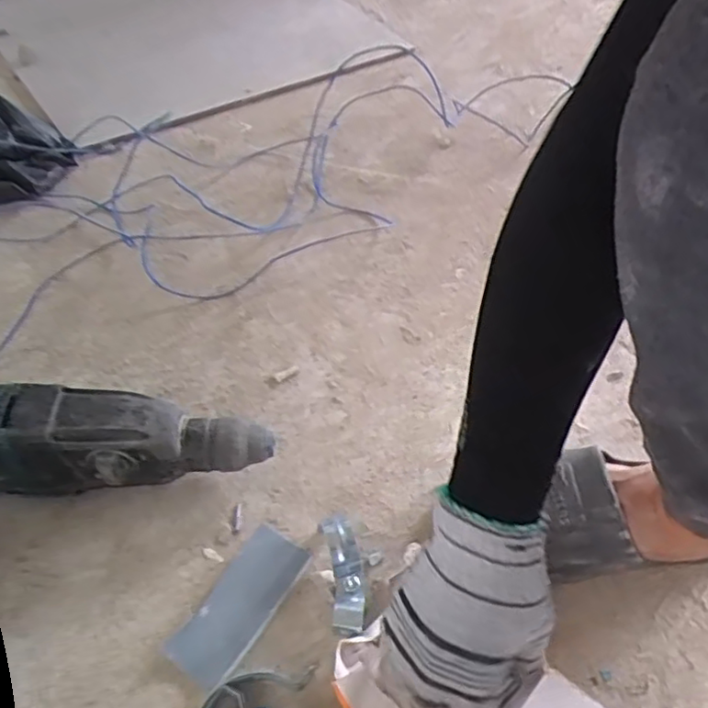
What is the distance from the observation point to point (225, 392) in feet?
2.150

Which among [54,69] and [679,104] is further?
[54,69]

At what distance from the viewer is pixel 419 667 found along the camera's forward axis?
1.353 feet

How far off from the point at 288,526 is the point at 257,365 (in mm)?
189

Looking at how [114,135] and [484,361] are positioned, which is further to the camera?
[114,135]

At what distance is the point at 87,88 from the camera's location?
122.3 centimetres

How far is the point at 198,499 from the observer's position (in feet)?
1.884

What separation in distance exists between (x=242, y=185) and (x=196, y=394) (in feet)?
1.207

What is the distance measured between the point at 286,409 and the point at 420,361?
5.94 inches

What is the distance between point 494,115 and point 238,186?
1.373ft

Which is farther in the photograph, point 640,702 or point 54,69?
point 54,69

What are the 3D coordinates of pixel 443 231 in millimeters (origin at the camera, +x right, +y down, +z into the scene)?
(112, -153, 823)

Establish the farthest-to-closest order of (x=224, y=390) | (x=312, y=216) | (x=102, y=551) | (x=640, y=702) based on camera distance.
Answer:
(x=312, y=216) > (x=224, y=390) > (x=102, y=551) > (x=640, y=702)

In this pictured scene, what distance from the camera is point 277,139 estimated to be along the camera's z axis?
3.184 feet

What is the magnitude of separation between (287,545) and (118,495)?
0.162 m

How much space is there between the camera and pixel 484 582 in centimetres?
39.8

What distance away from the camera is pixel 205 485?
1.905ft

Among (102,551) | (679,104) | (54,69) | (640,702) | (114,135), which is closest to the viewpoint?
(679,104)

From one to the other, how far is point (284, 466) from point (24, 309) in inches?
15.17

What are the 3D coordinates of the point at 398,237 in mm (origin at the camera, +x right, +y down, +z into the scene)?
(55, -146, 824)

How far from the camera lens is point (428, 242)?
81.3 cm

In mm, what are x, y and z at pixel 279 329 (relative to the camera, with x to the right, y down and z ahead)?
(-83, -27, 713)

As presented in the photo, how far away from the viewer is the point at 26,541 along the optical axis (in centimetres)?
54.8
